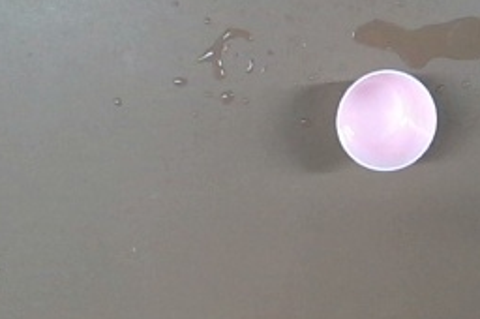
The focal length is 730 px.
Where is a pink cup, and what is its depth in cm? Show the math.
Location: (385, 109)
Edges: (336, 120), (435, 120)
Apparent size = 435 - 336 = 99 px
Actual size ≈ 8.1 cm
Distance = focal length × actual size / apparent size = 730 × 8.1 / 99 = 59.7 cm
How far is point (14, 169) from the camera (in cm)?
64.7
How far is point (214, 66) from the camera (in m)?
0.632
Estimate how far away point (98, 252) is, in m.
0.659
